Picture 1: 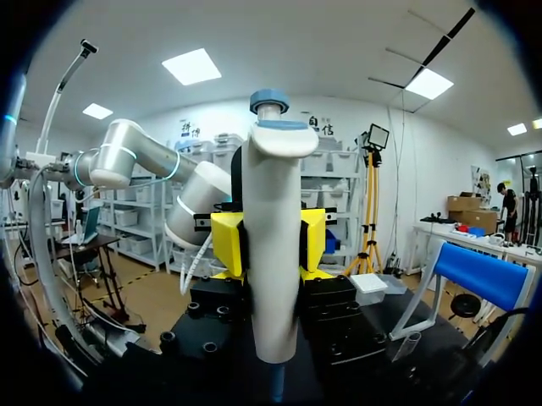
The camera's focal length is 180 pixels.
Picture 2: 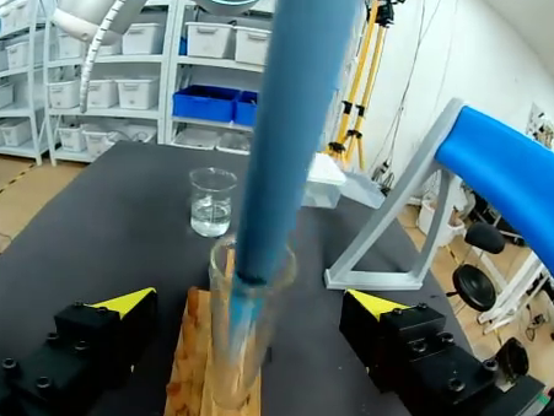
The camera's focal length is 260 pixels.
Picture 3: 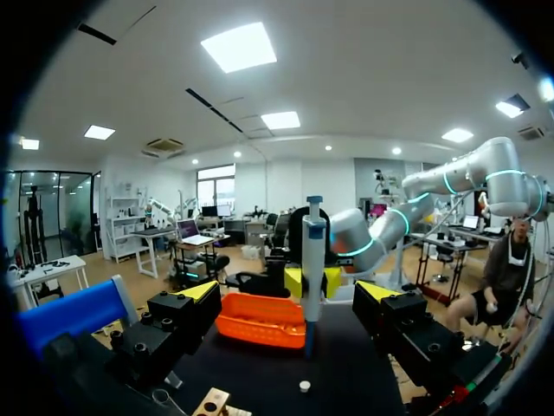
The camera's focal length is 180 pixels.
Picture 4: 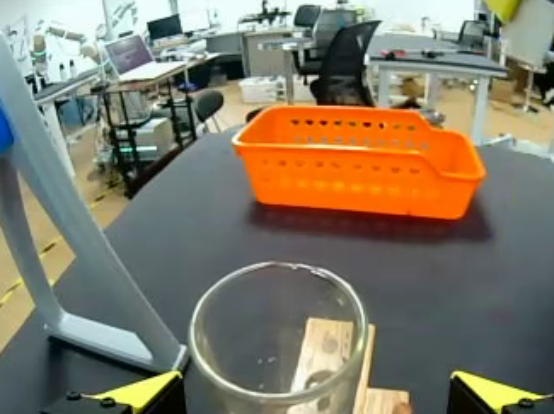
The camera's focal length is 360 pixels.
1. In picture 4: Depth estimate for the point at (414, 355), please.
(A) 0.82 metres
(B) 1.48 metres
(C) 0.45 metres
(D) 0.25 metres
(D) 0.25 metres
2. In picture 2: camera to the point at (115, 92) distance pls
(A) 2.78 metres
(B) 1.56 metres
(B) 1.56 metres
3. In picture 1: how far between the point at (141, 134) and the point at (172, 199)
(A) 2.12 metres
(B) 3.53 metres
(A) 2.12 metres
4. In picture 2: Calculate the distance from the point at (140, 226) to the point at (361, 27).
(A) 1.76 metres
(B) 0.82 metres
(A) 1.76 metres
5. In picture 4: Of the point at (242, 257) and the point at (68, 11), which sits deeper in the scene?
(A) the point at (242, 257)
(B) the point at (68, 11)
(B) the point at (68, 11)
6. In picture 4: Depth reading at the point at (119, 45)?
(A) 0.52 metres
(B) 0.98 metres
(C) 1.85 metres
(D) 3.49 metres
(C) 1.85 metres
